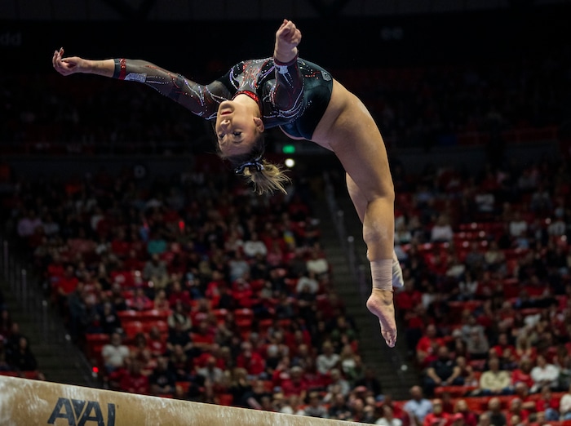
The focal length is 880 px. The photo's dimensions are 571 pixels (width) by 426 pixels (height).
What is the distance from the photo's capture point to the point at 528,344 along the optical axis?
13.2 metres

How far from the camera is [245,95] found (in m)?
5.18

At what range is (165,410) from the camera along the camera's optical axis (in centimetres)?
459

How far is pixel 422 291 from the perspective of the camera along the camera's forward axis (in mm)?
14930

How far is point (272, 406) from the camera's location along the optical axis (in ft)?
38.7

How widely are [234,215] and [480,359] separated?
5.88 meters

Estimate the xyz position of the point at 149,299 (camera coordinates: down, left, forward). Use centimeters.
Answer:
(140, 221, 1431)

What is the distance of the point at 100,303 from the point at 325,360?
367 centimetres

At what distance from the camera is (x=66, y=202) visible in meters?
17.0

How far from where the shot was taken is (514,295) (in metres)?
15.1

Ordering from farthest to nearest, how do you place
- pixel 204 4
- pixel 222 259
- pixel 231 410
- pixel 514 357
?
pixel 204 4 > pixel 222 259 > pixel 514 357 > pixel 231 410

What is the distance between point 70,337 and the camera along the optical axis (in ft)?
46.0

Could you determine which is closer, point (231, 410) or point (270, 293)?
point (231, 410)

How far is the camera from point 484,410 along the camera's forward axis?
39.4 feet

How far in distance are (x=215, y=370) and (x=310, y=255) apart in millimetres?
4082

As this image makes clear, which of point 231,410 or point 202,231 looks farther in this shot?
point 202,231

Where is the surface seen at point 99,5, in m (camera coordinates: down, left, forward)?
(-4.80, 4.31, 20.30)

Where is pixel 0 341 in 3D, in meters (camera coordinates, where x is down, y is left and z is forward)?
(1.85, 4.11, 12.66)

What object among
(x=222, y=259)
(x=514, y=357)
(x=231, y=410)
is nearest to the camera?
(x=231, y=410)

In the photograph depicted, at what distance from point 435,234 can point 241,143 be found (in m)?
12.0

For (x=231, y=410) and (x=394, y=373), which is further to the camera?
(x=394, y=373)

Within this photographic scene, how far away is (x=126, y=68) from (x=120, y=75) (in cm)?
6

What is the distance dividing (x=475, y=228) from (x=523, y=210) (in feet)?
3.76
